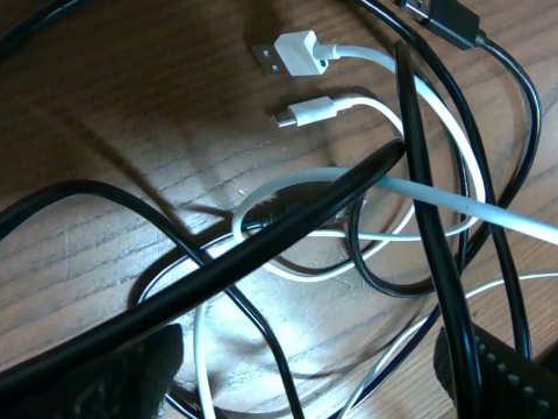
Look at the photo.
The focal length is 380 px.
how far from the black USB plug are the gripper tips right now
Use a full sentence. The Euclidean distance from the gripper fingertips to the black USB plug is 136 mm.
